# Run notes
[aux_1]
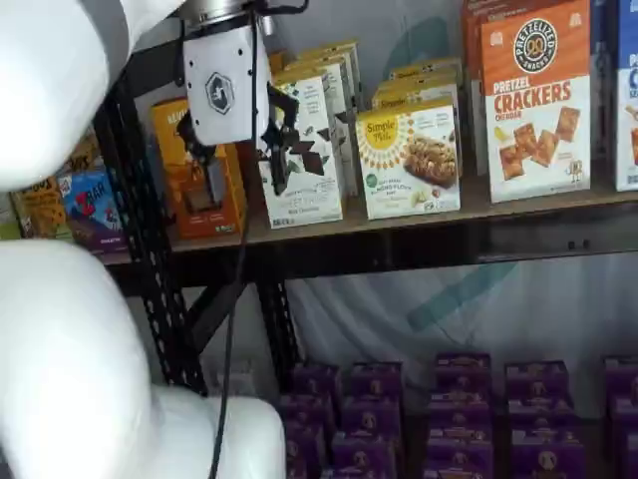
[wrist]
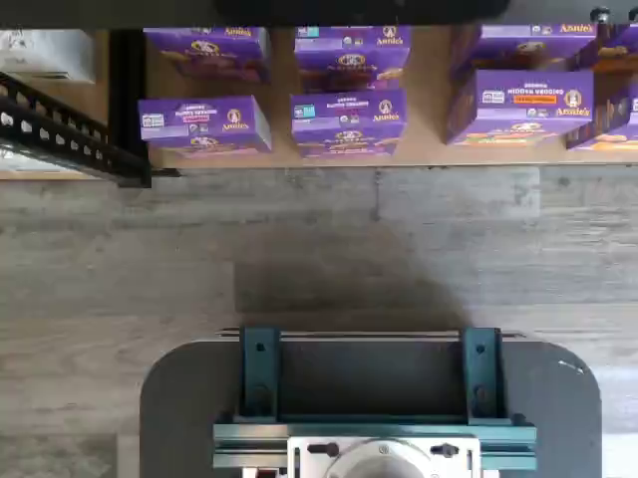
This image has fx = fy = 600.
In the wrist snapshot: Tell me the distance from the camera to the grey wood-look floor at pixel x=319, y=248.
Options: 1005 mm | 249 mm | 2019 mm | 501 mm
1005 mm
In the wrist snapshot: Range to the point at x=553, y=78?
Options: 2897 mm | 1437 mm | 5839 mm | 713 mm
713 mm
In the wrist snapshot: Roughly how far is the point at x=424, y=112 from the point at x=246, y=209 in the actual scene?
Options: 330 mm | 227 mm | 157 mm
330 mm
